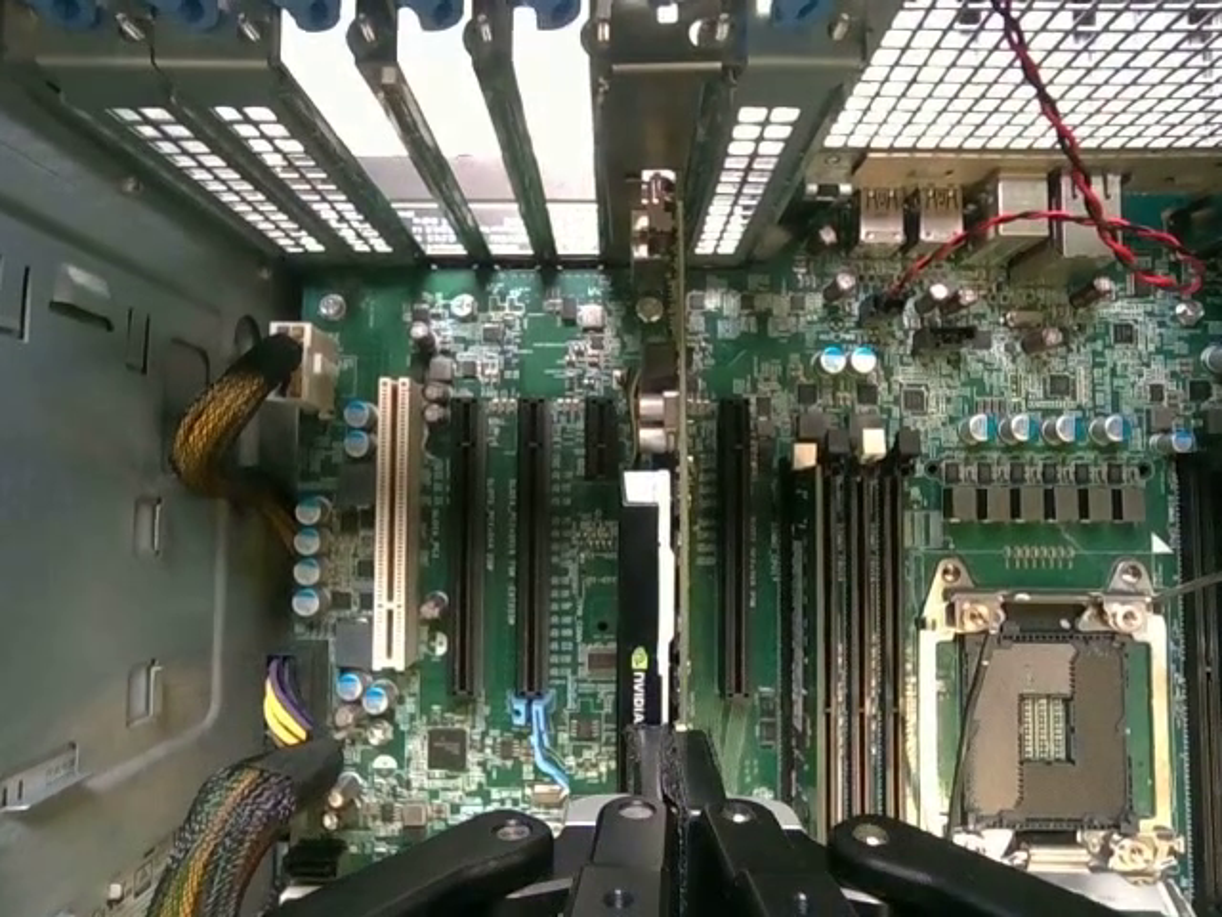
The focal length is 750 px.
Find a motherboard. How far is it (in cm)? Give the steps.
Location: (919, 497)
Opposite edges: (300, 550), (1180, 572)
Size in pixels = √((1180 - 300)² + (572 - 550)²) = 880 px
Real size ≈ 27.0 cm
Distance = focal length · real size / size in pixels = 750 · 27.0 / 880 = 23.0 cm
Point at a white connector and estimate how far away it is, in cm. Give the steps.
Location: (312, 383)
Opposite edges: (304, 323), (304, 407)
Size in pixels = 407 - 323 = 84 px
Real size ≈ 2.4 cm
Distance = focal length · real size / size in pixels = 750 · 2.4 / 84 = 21.4 cm
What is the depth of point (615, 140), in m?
0.16
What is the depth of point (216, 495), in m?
0.19
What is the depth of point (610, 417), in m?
0.23
